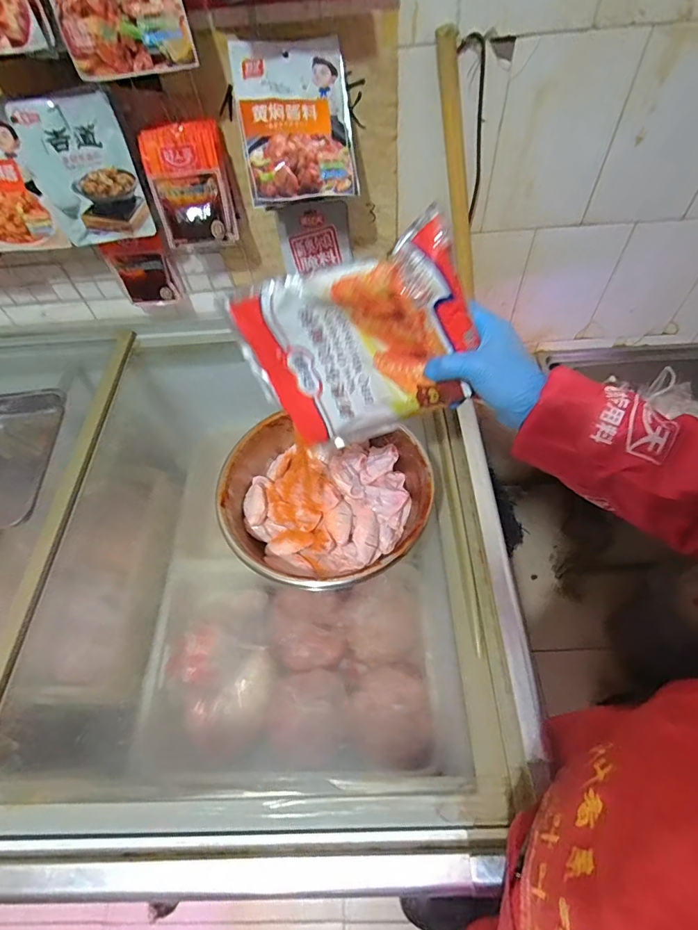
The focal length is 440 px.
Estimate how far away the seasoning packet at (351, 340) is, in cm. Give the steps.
Edge pixels: (263, 387), (464, 295)
Physical size ≈ 23.8 cm
Size in the image = √((464 - 263)² + (387 - 295)²) = 221 px
Distance = focal length · physical size / size in the image = 440 · 23.8 / 221 = 47.4 cm
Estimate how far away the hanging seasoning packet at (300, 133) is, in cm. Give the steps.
Edge pixels: (283, 42), (304, 200)
Physical size ≈ 24.0 cm
Size in the image = √((304 - 283)² + (200 - 42)²) = 159 px
Distance = focal length · physical size / size in the image = 440 · 24.0 / 159 = 66.4 cm
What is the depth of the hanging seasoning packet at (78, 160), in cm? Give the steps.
Edge pixels: (80, 92), (80, 247)
Physical size ≈ 25.6 cm
Size in the image = 247 - 92 = 155 px
Distance = focal length · physical size / size in the image = 440 · 25.6 / 155 = 72.7 cm
